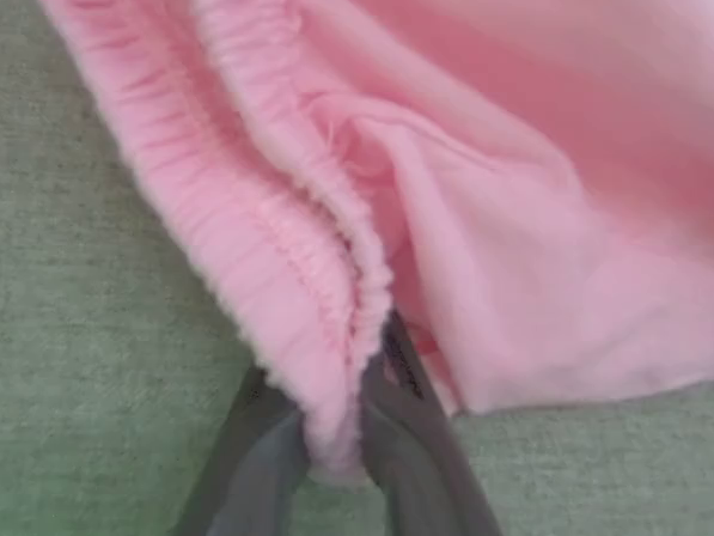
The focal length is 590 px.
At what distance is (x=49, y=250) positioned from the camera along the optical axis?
9.7 cm

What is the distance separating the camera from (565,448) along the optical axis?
109 mm

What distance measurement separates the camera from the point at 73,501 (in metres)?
0.082

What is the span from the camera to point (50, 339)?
0.297ft

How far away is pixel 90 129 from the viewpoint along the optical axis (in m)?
0.109

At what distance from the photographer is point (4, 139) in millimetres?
103

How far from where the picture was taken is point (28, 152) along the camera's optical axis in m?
0.103

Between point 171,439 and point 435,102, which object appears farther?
point 435,102

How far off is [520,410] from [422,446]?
0.044 metres

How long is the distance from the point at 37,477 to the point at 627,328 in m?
0.107

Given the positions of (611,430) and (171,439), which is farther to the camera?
(611,430)

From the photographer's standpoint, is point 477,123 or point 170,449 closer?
point 170,449

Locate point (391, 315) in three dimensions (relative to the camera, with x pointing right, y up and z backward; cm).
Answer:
(0.5, -0.8, -9.7)

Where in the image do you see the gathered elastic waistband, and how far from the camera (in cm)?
(268, 223), 9.5 cm

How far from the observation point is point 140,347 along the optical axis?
0.309 ft

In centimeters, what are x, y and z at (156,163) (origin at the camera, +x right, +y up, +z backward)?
(-3.2, 1.7, -9.2)

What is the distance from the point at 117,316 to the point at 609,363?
9.1cm

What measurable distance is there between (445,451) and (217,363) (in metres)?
0.043
